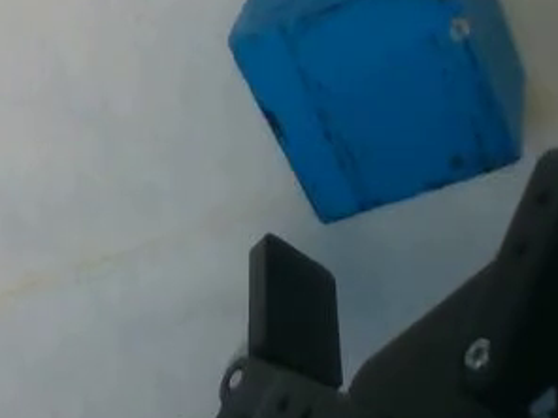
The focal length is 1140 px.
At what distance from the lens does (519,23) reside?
28.2 cm

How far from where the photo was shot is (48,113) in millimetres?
320

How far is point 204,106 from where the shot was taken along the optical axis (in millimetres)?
310

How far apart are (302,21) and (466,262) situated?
11.2 centimetres

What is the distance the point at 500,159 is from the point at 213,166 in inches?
3.95

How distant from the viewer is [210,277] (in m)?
0.34

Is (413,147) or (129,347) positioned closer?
(413,147)

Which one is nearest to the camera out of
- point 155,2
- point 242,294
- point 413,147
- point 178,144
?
point 413,147

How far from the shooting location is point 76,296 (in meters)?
0.35

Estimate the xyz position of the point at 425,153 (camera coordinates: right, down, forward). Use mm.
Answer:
(32, -12, 248)

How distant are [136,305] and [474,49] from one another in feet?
0.52

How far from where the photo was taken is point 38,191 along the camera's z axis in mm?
335

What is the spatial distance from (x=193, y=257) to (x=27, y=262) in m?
0.05

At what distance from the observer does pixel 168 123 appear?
0.32m

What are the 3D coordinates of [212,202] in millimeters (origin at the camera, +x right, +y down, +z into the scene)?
(-19, -2, 327)

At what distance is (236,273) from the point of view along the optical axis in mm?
339

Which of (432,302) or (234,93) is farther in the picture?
(432,302)

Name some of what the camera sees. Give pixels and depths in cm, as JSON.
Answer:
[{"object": "blue cube", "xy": [379, 80], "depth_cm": 24.1}]
